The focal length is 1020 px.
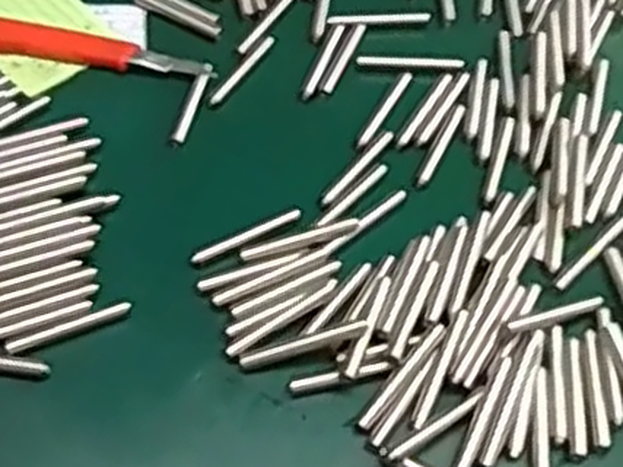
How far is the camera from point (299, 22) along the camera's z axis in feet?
1.93

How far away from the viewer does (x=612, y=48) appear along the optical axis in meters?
0.59

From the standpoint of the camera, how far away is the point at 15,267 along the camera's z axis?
0.47 meters

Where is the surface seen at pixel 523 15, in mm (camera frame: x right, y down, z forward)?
(120, -124, 599)

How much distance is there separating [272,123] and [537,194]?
140 mm

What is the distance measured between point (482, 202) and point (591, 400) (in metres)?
0.12

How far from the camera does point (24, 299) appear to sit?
0.46 metres

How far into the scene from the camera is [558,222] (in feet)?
1.66

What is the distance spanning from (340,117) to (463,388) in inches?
6.74

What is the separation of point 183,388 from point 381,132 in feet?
0.58

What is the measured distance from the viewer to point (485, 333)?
45.9 centimetres

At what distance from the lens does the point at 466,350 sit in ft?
1.49

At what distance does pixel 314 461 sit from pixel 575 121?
23.9 cm

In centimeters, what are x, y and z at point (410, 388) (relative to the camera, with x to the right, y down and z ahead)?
(4.2, 6.7, 44.3)

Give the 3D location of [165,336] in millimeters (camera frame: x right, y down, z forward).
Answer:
(-67, 47, 462)

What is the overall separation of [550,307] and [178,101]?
8.65 inches

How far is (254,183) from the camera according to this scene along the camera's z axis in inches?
20.08

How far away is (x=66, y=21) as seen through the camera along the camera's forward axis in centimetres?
57.6
